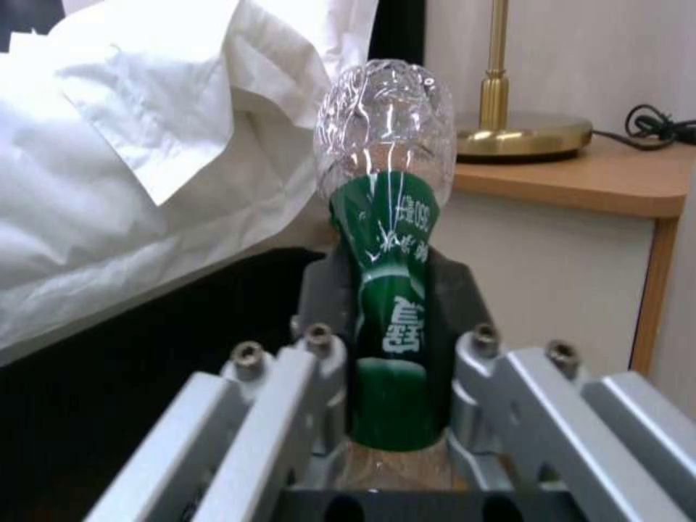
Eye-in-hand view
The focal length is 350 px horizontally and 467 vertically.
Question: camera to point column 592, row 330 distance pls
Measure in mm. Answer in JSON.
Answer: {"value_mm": 298}

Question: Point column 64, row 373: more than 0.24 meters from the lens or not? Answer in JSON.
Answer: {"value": true}

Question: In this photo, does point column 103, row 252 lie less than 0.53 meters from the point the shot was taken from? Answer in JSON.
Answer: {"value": true}

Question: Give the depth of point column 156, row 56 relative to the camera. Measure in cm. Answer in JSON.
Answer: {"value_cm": 33.4}

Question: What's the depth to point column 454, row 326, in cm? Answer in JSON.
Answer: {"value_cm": 8.8}

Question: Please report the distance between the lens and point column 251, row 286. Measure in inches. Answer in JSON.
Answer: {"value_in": 21.5}

